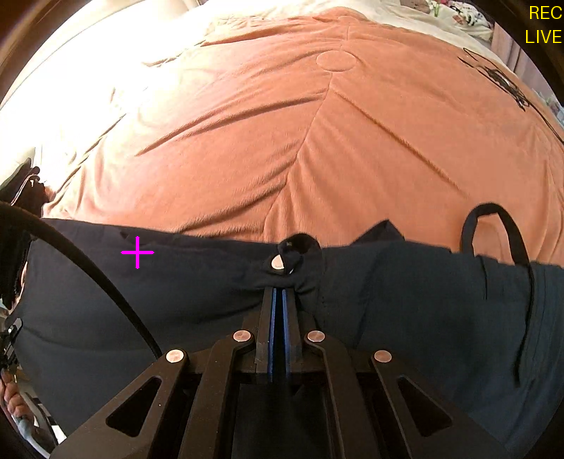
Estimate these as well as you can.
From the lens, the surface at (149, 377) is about 6 cm away.
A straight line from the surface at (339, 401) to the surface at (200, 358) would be 6 cm long.
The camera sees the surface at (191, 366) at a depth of 7 cm.
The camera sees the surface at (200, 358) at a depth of 8 cm.
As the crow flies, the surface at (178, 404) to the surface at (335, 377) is 6 cm.
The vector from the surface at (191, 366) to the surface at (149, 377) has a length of 2 cm.
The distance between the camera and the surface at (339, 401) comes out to 5 cm.
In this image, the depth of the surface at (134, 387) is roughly 5 cm.
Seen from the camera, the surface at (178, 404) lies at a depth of 6 cm.
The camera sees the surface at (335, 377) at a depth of 6 cm.
